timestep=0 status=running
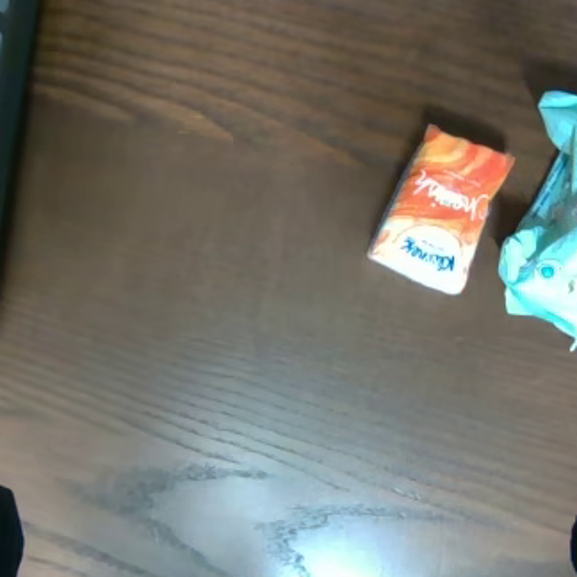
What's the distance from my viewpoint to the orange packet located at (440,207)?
28.4 cm.

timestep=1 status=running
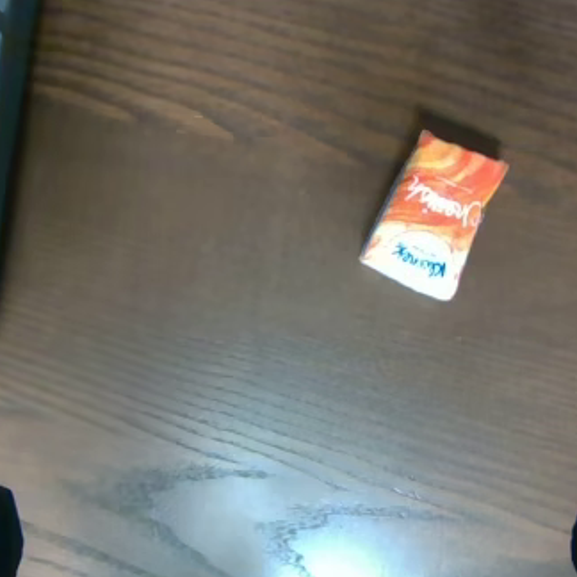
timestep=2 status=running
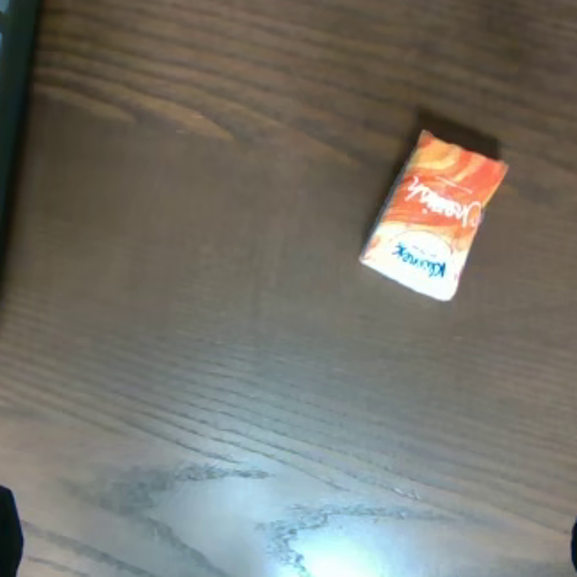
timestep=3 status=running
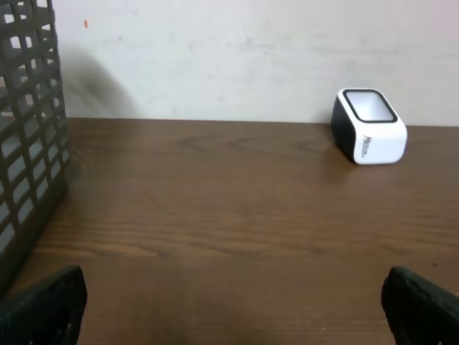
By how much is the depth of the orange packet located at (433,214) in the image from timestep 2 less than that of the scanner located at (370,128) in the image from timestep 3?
18.2 cm.

